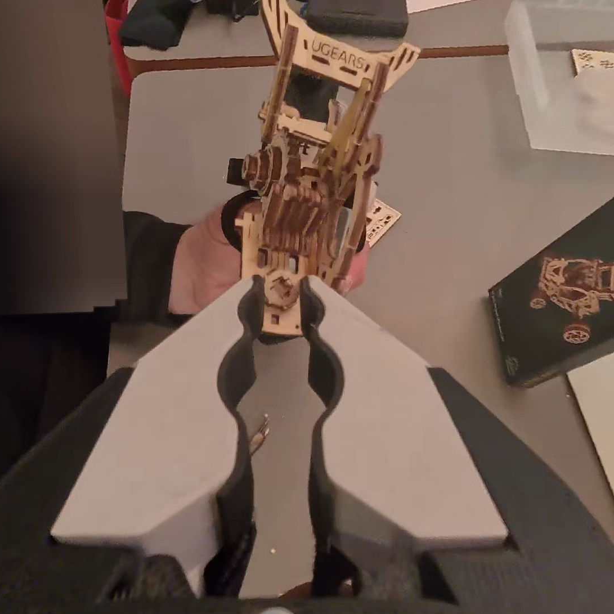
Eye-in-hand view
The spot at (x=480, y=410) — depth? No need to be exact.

~9 cm

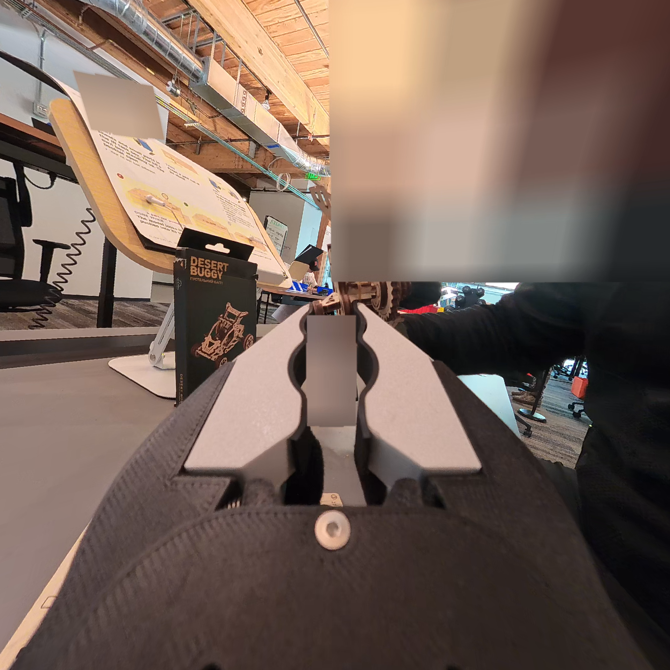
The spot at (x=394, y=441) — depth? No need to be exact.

~7 cm

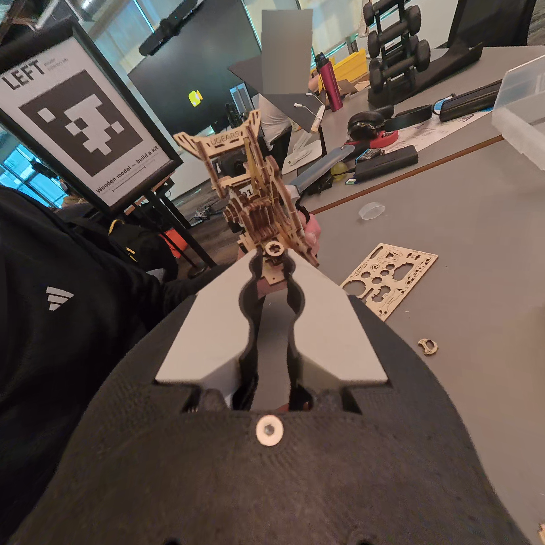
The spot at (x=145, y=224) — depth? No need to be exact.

~212 cm

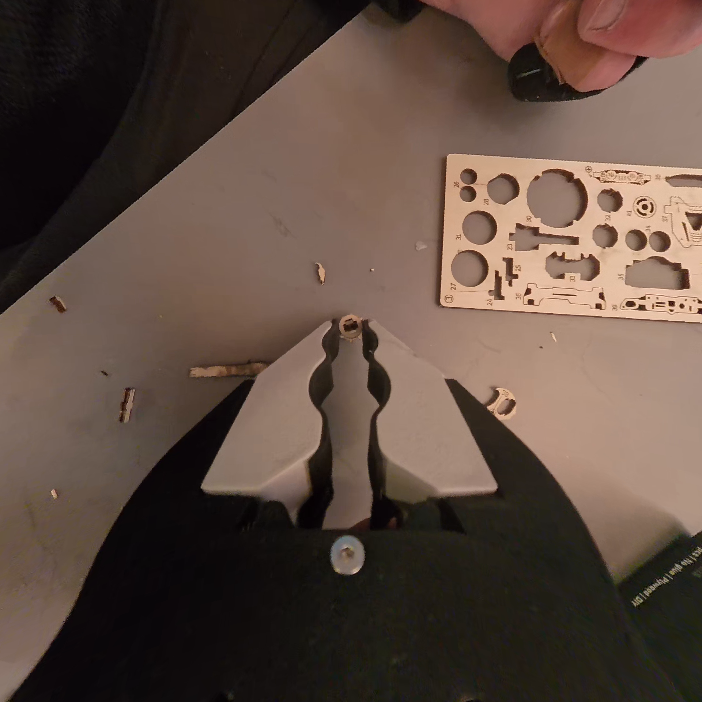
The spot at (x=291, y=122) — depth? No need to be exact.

~18 cm

